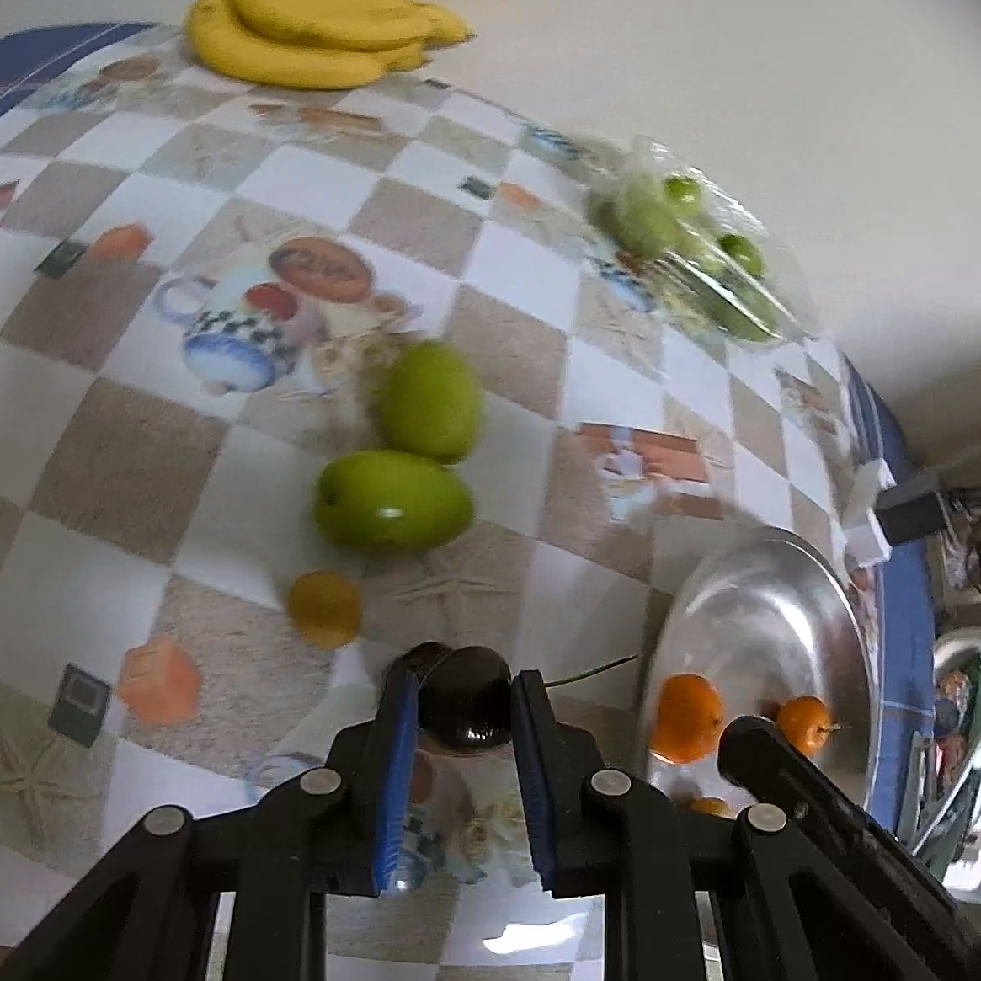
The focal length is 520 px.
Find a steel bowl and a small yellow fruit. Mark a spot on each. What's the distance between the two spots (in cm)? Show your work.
Steel bowl: at (765, 621), depth ≈ 26.9 cm
Small yellow fruit: at (324, 599), depth ≈ 16.1 cm
Offset in the image plane ≈ 22.8 cm
Depth offset = 26.9 - 16.1 = 10.8 cm
Total distance = sqrt(offset in the image plane^2 + depth offset^2) = sqrt(22.8^2 + 10.8^2) = 25.2 cm
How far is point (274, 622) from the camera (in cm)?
17.3
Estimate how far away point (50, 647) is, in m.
0.14
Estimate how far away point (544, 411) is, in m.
0.24
